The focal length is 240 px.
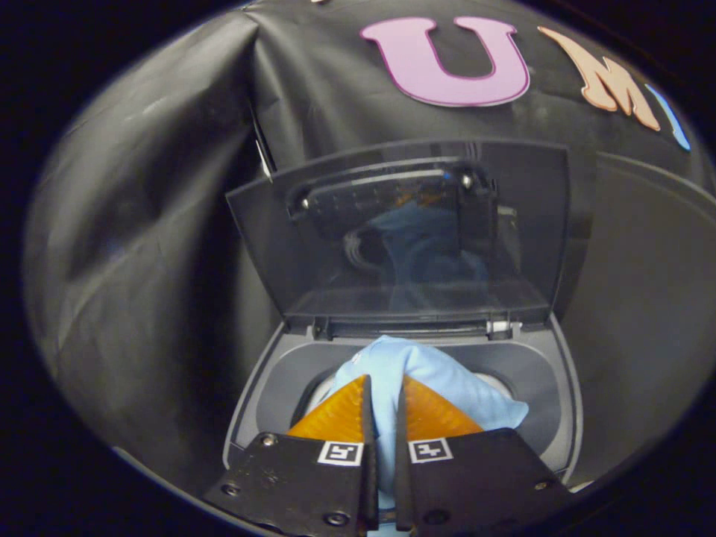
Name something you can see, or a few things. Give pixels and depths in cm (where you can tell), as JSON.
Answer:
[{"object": "washing machine", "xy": [561, 388], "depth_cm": 14.1}, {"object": "light blue cloth", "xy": [425, 373]}, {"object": "black cloth wall", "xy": [150, 186]}, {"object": "dark see-through lid", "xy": [403, 231]}]

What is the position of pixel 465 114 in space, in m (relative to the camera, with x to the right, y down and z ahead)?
(0.187, -0.336, 0.335)

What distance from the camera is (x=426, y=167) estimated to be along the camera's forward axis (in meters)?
0.183

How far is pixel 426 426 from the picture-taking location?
7.7 cm

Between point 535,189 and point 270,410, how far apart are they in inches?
14.96

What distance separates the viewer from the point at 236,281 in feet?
1.350

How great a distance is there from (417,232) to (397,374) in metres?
0.145

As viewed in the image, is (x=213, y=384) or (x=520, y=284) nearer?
(x=520, y=284)

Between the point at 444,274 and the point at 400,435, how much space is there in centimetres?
19.2

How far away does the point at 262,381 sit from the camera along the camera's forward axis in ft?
0.801

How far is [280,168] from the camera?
0.427 metres

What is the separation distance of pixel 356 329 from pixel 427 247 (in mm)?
148

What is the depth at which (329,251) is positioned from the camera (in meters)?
0.258

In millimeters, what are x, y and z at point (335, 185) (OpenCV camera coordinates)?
(-22, -87, 211)

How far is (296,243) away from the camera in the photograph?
0.262 metres

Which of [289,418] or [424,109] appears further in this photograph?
[424,109]

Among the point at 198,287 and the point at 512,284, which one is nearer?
the point at 512,284

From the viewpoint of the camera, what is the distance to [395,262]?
0.245 metres
